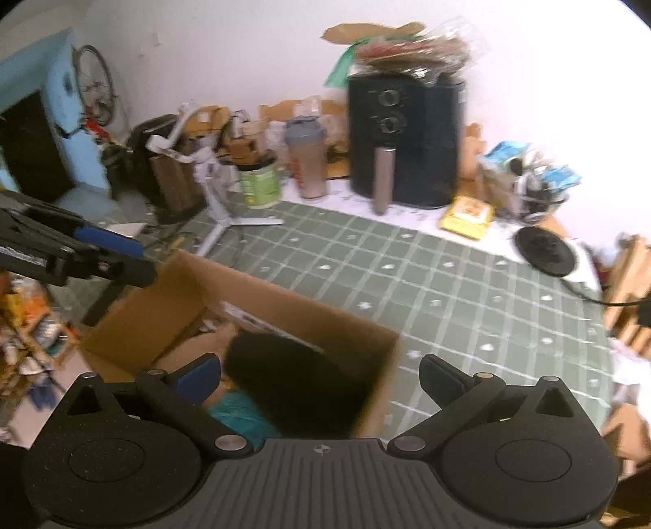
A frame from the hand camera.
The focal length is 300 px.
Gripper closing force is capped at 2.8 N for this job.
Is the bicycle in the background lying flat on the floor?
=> No, it's upright, with one wheel raised high against the wall.
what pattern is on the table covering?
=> Light grid lines with small white motifs
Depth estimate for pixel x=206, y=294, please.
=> 33.1 cm
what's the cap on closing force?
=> 2.8 N
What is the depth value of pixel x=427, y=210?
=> 62.2 cm
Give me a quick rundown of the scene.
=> A table with a green patterned cover holds a black appliance with bags on top, a shaker bottle, a white stand, a yellow packet and a basket of wrapped items. An open cardboard box with dark and teal contents sits in front, with black robot gripper parts in the foreground and at left. A bicycle and a blue-walled area are in the background.
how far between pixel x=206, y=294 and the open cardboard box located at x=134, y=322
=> 8.9 cm
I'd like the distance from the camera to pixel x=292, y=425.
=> 22.3 cm
